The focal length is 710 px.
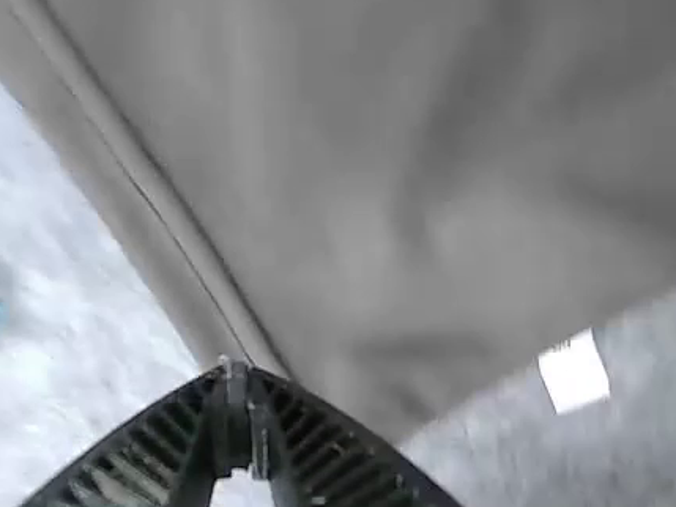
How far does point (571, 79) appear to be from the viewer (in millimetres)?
193

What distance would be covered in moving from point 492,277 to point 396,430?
5.6cm

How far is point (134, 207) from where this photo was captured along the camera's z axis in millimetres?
200

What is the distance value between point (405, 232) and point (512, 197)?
1.21 inches

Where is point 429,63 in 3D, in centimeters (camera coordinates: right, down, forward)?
(2.4, -5.0, 19.2)

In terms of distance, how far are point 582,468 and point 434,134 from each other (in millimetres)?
112

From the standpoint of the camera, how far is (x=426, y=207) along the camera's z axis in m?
0.205

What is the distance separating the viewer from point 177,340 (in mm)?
208

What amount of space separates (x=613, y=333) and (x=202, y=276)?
119mm

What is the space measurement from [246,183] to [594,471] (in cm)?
13.7

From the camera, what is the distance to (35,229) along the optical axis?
0.628 ft

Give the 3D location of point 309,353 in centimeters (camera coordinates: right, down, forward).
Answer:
(-0.9, 3.1, 22.0)

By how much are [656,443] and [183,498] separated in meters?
0.174

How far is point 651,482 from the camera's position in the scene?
22.8 centimetres

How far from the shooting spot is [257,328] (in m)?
0.215

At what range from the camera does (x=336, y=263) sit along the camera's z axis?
0.690 ft

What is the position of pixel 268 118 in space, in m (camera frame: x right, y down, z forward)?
(-0.019, -0.037, 0.197)

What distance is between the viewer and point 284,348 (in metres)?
0.219
